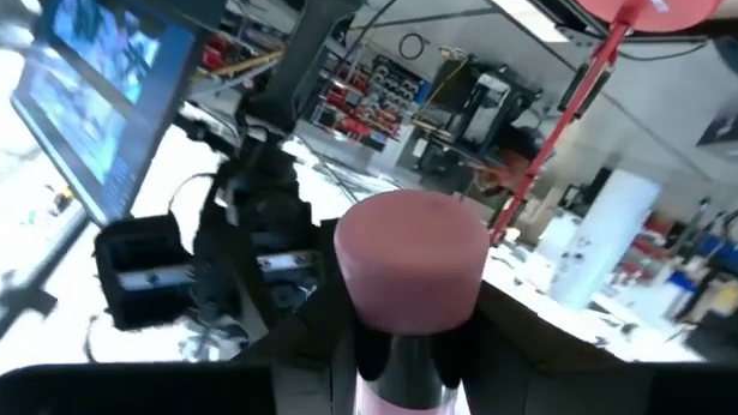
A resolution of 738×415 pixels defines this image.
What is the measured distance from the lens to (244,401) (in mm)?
36

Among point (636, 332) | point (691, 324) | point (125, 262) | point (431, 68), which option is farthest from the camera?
point (636, 332)

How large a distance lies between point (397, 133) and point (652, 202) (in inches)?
141.59

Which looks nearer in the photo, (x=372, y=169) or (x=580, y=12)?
(x=580, y=12)

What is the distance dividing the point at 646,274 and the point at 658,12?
6624 millimetres

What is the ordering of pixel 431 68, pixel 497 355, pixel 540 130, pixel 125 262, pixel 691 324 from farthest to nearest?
pixel 431 68 > pixel 540 130 > pixel 691 324 > pixel 125 262 > pixel 497 355

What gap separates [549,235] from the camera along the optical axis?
628.6 cm

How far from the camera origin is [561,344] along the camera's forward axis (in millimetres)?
63

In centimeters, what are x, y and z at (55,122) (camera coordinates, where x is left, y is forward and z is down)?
(70.9, 87.2, -19.2)

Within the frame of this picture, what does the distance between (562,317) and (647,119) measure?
3608 millimetres

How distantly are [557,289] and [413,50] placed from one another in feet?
13.367

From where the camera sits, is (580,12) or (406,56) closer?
(580,12)

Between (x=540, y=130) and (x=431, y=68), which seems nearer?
(x=540, y=130)

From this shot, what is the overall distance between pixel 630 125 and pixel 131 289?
4.189 m

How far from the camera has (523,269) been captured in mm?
6435

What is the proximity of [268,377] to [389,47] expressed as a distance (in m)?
5.340

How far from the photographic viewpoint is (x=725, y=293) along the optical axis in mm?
2372

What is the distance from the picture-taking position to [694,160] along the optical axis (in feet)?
11.614

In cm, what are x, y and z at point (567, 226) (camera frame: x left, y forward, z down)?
(-313.2, 612.4, 29.4)

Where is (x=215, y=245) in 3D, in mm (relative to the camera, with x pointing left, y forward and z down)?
(81, 203, 20)

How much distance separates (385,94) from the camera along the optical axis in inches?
238.94

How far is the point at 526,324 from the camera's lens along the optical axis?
71 millimetres

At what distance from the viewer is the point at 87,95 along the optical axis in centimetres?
81.3
